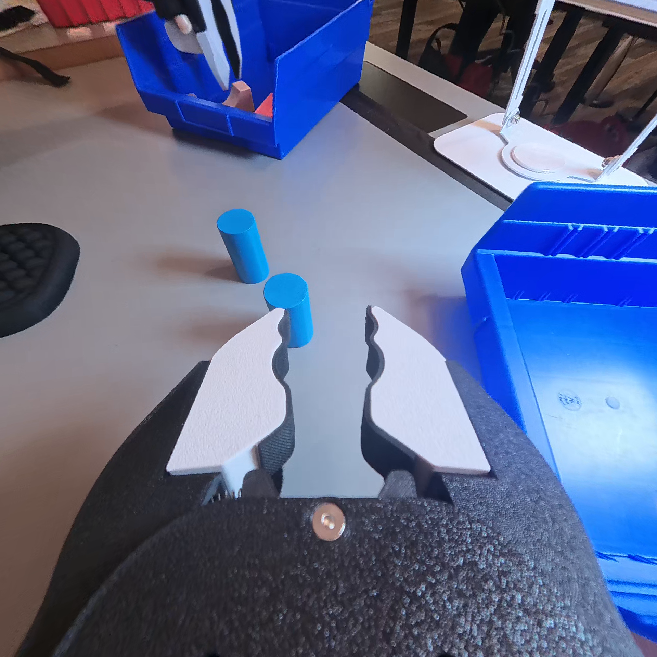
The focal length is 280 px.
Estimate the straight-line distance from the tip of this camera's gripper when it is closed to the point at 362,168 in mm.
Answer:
290

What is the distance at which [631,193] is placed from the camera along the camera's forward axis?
0.560 feet

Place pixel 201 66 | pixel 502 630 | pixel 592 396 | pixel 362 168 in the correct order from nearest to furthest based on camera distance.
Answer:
pixel 502 630
pixel 592 396
pixel 362 168
pixel 201 66

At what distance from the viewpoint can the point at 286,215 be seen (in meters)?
0.309

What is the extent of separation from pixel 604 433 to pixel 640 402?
43 mm

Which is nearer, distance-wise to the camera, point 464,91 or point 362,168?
point 362,168

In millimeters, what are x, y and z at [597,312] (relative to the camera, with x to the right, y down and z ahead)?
(239, -14, 245)

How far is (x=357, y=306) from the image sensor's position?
25.0cm

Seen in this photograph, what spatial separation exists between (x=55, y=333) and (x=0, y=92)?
1.760 ft

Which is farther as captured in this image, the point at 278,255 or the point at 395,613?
the point at 278,255

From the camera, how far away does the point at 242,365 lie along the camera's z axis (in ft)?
0.300

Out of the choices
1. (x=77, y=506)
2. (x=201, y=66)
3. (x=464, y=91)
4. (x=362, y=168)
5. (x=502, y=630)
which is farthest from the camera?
(x=464, y=91)

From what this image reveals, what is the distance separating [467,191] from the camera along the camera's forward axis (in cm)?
33.1

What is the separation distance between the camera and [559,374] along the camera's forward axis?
21.7 centimetres

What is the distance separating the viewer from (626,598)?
118 mm

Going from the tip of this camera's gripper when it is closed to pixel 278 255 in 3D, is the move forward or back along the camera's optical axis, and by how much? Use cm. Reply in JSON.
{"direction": "forward", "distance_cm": 13.5}

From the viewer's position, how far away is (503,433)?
69 mm

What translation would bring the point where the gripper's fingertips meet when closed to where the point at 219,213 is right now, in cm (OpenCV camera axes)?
(-12.2, -12.1, 16.6)

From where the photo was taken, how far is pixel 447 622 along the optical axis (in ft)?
0.128

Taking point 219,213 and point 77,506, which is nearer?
point 77,506

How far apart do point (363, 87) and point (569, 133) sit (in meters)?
1.423

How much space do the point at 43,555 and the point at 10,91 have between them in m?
0.688

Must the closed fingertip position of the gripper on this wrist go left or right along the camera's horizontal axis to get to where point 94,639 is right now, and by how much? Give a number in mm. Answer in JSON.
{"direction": "left", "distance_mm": 32}

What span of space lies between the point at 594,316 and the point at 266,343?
294mm

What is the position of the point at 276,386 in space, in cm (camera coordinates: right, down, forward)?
(-1.6, 1.7, 8.3)

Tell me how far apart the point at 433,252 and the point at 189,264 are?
0.246m

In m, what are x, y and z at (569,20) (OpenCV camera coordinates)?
(1.095, -1.399, 1.250)
